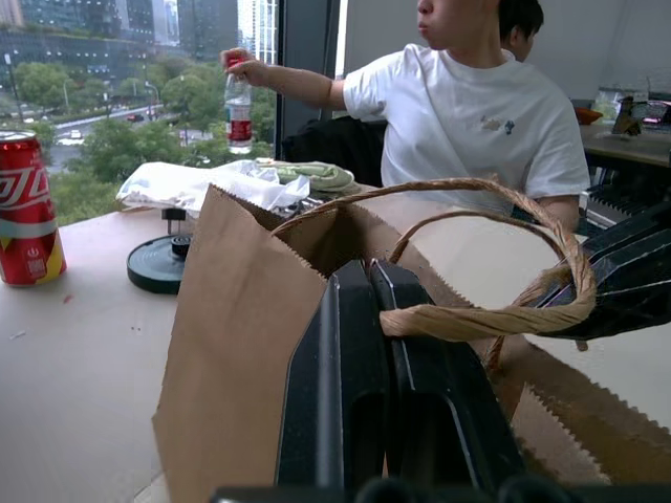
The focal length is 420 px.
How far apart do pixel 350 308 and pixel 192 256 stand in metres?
0.137

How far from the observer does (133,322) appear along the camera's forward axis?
0.358m

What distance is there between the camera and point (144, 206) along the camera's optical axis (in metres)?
0.579

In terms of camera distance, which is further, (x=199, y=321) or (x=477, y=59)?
(x=477, y=59)

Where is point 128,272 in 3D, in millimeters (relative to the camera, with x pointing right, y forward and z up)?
(-207, 416, -19)

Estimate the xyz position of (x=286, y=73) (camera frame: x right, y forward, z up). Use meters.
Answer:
(-0.110, 0.976, 0.430)

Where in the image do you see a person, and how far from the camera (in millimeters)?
[471,115], 859 millimeters

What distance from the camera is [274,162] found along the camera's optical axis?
74.5cm

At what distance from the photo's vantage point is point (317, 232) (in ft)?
0.621

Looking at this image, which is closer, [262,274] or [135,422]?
[262,274]

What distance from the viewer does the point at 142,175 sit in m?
0.595

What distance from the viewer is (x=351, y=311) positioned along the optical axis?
2.68 inches

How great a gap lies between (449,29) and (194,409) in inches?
33.56

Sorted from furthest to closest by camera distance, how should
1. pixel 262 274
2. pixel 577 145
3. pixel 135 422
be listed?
pixel 577 145, pixel 135 422, pixel 262 274

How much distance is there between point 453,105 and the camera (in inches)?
33.92

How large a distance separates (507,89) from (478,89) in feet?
0.188

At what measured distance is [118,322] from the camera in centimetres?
35.7

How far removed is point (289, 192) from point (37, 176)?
0.305 metres
